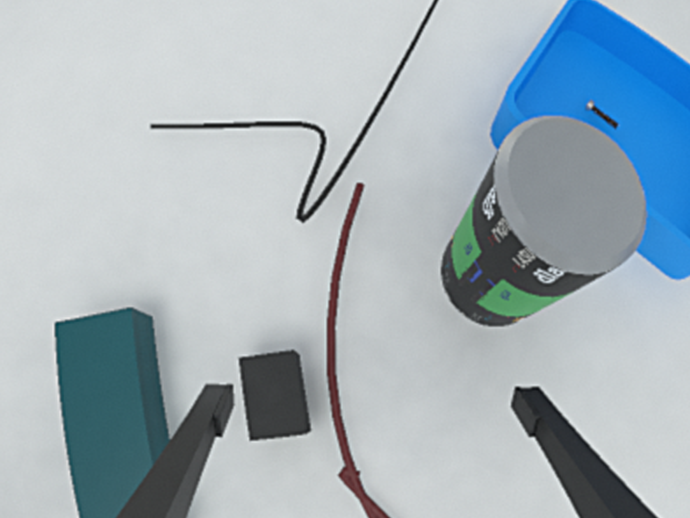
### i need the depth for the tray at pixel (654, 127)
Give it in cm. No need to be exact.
Approximately 29 cm

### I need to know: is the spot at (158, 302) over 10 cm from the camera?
Yes

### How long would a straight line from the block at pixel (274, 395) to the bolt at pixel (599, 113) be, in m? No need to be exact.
Approximately 0.30 m

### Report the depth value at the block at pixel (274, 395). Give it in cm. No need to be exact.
Approximately 22 cm

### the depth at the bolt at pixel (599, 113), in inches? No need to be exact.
Approximately 11 in

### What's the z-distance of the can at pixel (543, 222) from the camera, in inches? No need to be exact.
Approximately 6 in

